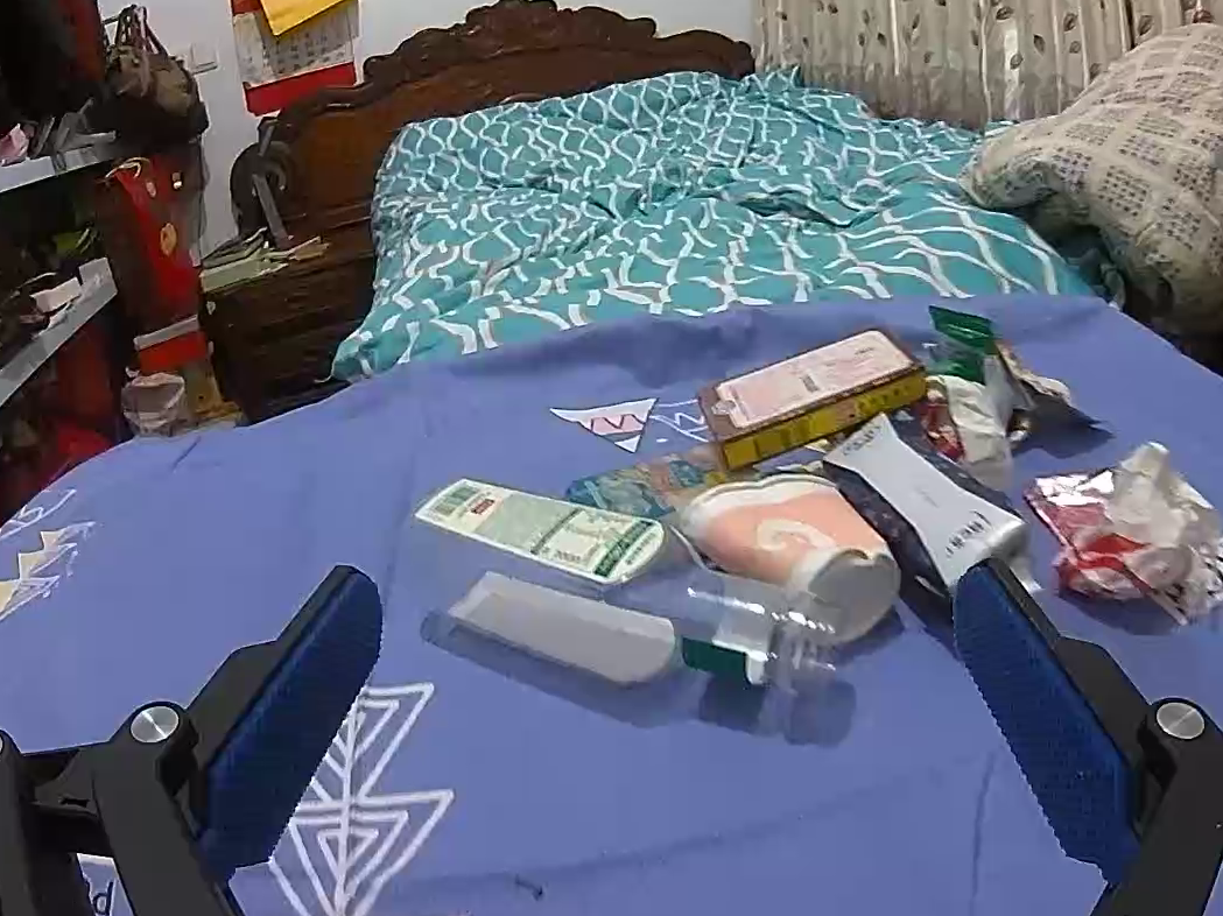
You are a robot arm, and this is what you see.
Taking depth into account, what's the distance between the flat yellow box at [816, 395] and the crumpled red-and-white wrapper at [1125, 535]? In centimeters, please. Answer in a sentence.
The segment joining the flat yellow box and the crumpled red-and-white wrapper has a length of 17.7 cm.
Estimate the camera's range to the crumpled red-and-white wrapper. In centimeters, please. Answer in a sentence.
The crumpled red-and-white wrapper has a depth from the camera of 27.0 cm.
If you measured straight from the pink paper cup at [787, 541] to the blue-clothed table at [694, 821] with a ruler, what would you get? In centimeters, please. Answer in a sentence.
Measured point to point, the pink paper cup and the blue-clothed table are 12.6 cm apart.
How do the flat yellow box and the pink paper cup compare, which is closer to the camera? Answer in a sentence.
Looking at the flat yellow box and the pink paper cup, the camera sits closer to the pink paper cup.
What is the true length of the flat yellow box, not its size in pixels? In centimeters, please. Answer in a sentence.
Physically, the flat yellow box is about 12.0 cm in length.
Camera-to-bed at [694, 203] range? In centimeters, please. Answer in a sentence.
The bed has a depth from the camera of 125.7 cm.
